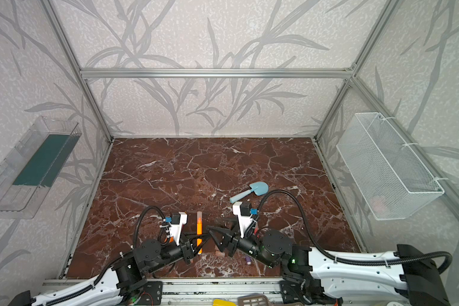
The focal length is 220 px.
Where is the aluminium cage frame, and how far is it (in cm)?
(154, 283), 76.7 cm
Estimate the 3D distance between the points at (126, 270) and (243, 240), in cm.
33.0
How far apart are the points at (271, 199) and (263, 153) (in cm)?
28.0
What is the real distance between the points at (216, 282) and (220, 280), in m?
0.014
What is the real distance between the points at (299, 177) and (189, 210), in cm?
55.6
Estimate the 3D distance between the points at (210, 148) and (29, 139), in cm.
76.5
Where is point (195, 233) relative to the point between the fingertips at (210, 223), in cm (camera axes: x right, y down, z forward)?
-4.6, 4.5, 3.4
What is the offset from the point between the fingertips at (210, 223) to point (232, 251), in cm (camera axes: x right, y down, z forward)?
5.4, 5.2, -7.8
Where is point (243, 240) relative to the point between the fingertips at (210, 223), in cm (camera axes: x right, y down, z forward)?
8.8, 2.8, -6.6
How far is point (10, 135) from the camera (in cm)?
64.8
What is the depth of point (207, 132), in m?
1.266
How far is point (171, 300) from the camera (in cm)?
74.2
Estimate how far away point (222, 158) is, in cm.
114.5
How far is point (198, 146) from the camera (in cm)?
119.4
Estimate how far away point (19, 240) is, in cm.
68.2
